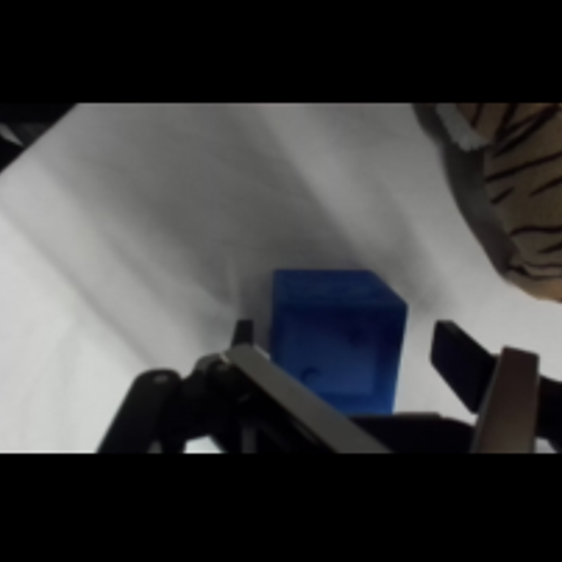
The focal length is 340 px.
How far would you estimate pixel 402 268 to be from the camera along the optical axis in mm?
188

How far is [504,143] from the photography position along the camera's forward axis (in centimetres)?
14.0

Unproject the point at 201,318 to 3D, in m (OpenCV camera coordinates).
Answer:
(-0.045, 0.021, 0.190)

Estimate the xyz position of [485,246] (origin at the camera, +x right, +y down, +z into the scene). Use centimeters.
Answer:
(11.2, -1.9, 18.7)

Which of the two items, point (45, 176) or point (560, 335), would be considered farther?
point (560, 335)

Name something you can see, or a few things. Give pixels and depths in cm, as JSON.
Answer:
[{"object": "white table", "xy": [132, 232], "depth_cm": 17.6}]

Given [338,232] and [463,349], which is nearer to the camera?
[463,349]

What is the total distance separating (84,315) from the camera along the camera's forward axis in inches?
7.36

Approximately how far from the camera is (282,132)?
0.548 ft

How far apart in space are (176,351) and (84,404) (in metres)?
0.07

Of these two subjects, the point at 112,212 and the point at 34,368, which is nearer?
the point at 112,212

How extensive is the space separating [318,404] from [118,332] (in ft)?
0.49

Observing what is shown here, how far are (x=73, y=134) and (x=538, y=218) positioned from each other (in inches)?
8.31

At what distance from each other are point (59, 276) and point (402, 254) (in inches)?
7.34

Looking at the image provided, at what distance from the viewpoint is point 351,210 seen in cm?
17.8

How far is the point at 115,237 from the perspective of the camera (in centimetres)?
17.6

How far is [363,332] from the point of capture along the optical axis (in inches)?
5.74

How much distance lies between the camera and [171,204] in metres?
0.17
